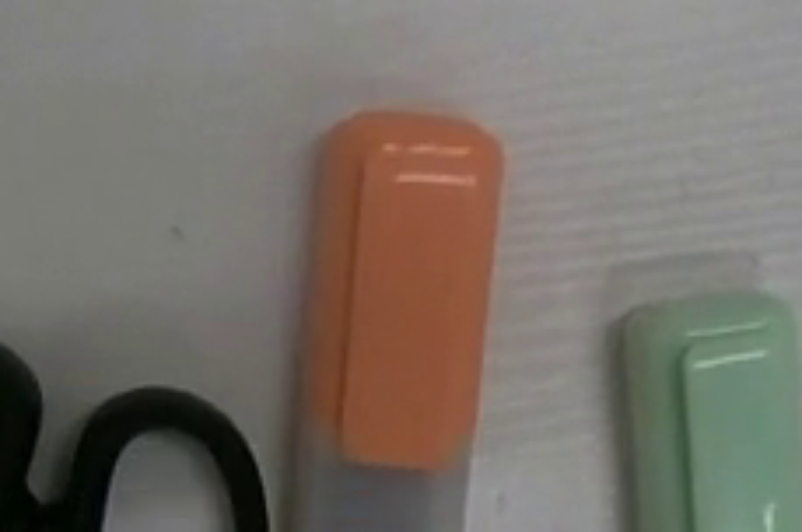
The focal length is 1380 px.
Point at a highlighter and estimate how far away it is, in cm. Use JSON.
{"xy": [408, 180], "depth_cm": 17.6}
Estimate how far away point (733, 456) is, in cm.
19.0
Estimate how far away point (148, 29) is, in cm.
18.0
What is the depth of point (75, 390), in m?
0.19
